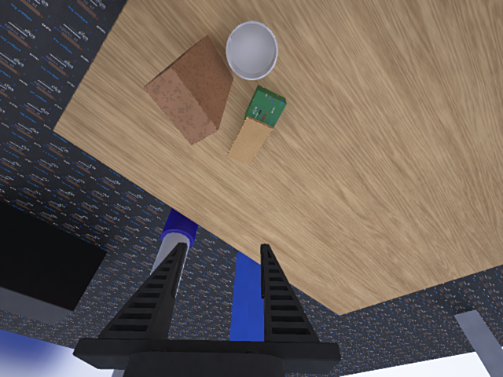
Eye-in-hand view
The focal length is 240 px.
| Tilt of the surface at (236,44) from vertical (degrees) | 90 |
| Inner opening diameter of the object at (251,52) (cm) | 7.1 |
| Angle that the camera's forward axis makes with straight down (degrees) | 40 |
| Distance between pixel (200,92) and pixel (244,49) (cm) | 17.1 |
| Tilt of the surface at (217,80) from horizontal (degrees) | 90 |
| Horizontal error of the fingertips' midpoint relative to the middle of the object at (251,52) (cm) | 4.4 |
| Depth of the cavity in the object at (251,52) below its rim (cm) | 2.5 |
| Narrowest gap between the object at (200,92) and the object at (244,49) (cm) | 1.1 |
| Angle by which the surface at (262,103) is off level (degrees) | 0 |
